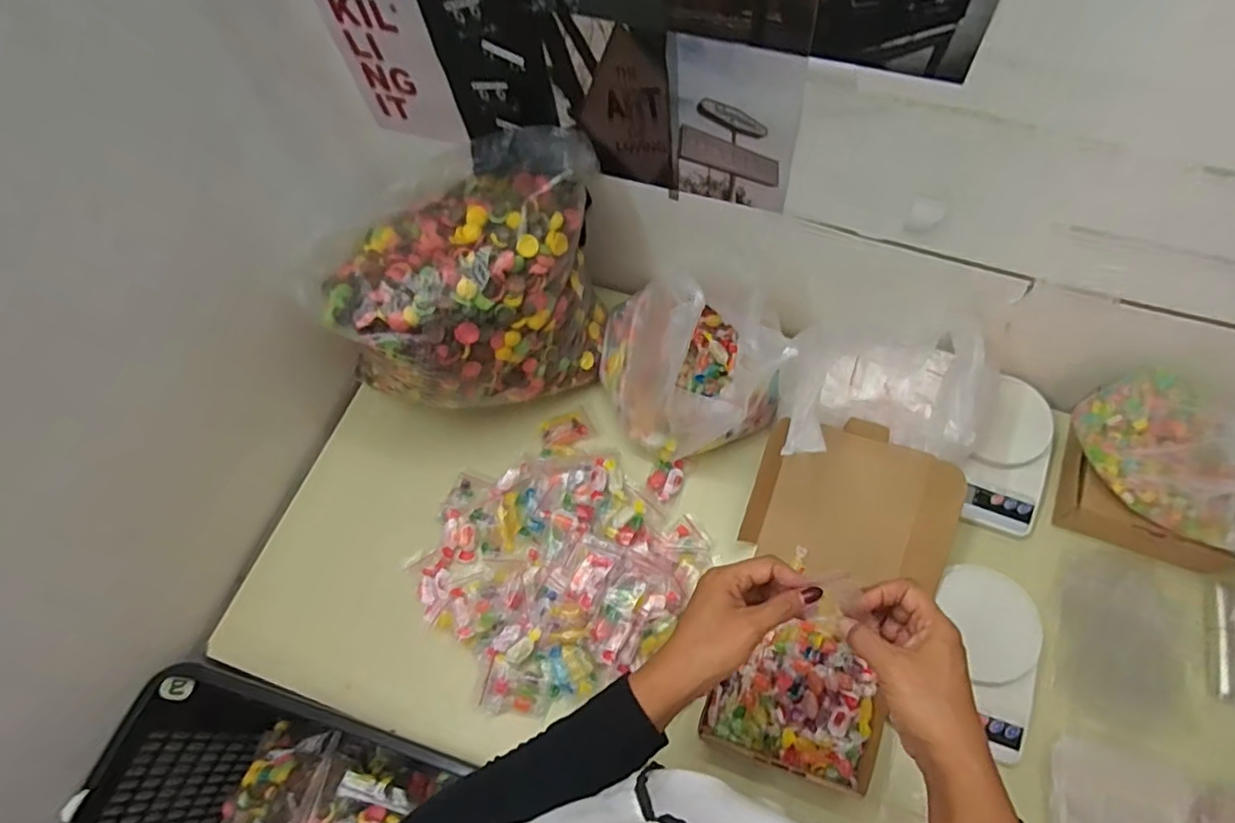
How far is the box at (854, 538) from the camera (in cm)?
64.6
